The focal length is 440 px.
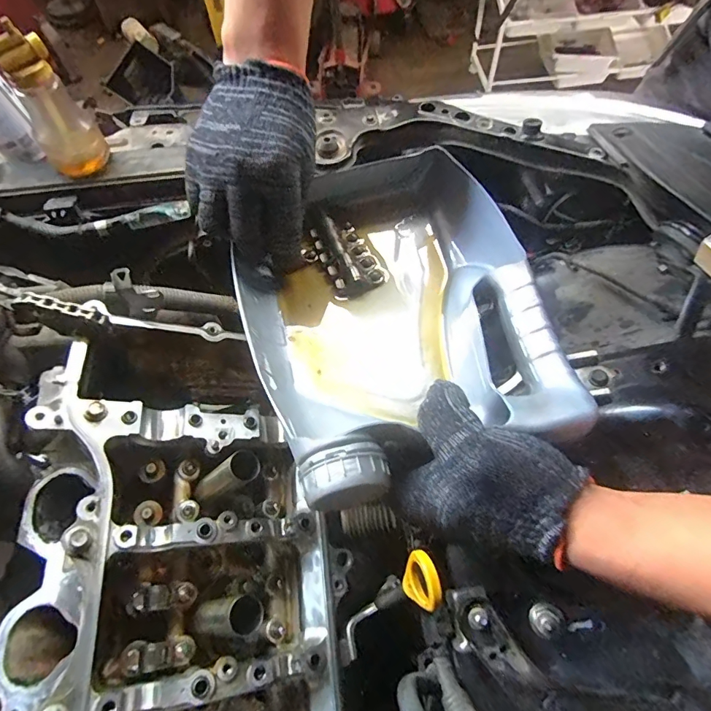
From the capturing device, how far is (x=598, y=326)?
18.01 inches

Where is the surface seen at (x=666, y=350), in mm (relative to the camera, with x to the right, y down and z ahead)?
(233, -4, 328)

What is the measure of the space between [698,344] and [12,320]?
559 mm

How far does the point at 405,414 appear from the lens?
32.8 centimetres

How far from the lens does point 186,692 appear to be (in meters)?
0.305

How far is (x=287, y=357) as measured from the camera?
1.167 feet

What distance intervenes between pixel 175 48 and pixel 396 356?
244.0 centimetres

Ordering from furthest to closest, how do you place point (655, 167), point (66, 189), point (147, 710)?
point (66, 189)
point (655, 167)
point (147, 710)

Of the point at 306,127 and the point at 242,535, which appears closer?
the point at 306,127

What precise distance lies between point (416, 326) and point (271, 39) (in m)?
0.245

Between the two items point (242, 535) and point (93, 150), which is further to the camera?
point (93, 150)

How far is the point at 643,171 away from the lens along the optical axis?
49.3 cm

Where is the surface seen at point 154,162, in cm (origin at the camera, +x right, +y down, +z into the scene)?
(-25.7, -24.7, 55.8)

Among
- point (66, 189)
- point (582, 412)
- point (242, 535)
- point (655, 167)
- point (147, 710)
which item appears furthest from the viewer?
point (66, 189)

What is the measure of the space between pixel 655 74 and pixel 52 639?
2.887ft

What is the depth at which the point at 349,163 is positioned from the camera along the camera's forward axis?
0.554 meters

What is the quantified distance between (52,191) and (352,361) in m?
0.477

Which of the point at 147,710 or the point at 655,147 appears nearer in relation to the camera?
the point at 147,710

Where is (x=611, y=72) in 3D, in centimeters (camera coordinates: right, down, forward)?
(101.2, -111.9, 172.4)

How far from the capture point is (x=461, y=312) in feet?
1.118

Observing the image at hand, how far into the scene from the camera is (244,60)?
32.4 centimetres

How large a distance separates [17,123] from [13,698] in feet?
2.043

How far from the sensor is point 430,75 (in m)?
1.954
